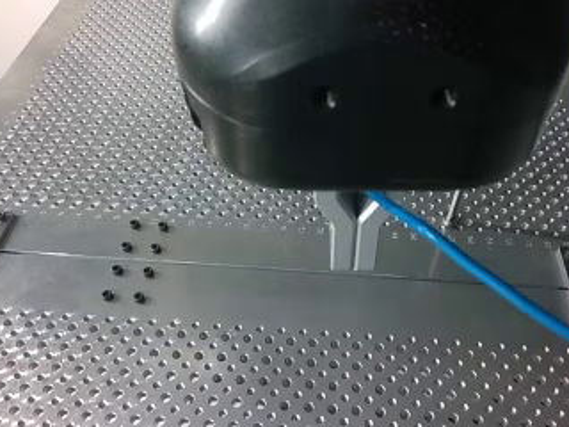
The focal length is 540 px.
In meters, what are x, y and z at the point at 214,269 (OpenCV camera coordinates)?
(-0.070, 0.056, 0.544)

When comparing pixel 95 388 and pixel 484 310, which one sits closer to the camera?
pixel 95 388

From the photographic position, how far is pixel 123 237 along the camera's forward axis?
1.885 ft

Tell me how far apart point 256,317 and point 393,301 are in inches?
5.19

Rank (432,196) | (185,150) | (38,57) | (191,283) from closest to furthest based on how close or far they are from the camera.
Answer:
(191,283), (432,196), (185,150), (38,57)

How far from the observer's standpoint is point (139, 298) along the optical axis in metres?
0.521

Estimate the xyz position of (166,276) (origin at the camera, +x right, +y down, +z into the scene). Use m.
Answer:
(-0.117, 0.063, 0.540)

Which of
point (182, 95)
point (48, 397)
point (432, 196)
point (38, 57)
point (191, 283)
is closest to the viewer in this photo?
point (48, 397)

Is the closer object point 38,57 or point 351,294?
point 351,294

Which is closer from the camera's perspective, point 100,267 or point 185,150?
point 100,267

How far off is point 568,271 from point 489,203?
0.364ft

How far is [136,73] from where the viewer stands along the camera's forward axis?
776 mm

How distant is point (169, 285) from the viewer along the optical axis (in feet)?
1.746

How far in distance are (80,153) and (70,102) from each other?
109mm

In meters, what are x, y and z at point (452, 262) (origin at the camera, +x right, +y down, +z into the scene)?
(0.172, 0.050, 0.544)

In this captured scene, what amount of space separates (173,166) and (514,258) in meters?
0.395

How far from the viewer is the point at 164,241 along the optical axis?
571 millimetres

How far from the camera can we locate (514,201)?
0.597m

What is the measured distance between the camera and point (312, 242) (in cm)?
56.4

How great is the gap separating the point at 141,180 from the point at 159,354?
228 millimetres

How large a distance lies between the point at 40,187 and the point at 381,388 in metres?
0.435

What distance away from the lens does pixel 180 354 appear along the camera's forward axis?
0.485m

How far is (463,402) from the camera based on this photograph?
44.3cm
